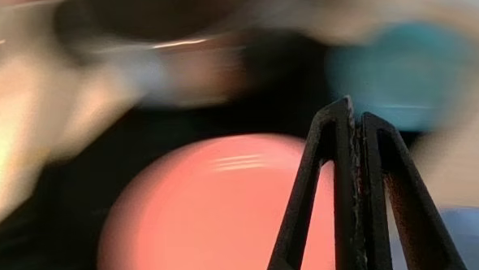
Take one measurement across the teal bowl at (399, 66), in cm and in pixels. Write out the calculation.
True span ≈ 12.5 cm
Edges: (361, 43), (456, 102)
Span in the image = √((456 − 361)² + (102 − 43)²) = 112 px
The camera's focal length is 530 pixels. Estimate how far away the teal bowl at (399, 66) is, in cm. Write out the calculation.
Depth = focal length × true span ÷ span in the image = 530 × 12.5 ÷ 112 = 59.2 cm
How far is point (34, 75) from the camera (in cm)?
63.7
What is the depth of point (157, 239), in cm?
47.8
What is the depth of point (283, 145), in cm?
52.0
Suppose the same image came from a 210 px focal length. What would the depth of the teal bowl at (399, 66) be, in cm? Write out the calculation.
Depth = focal length × true span ÷ span in the image = 210 × 12.5 ÷ 112 = 23.4 cm
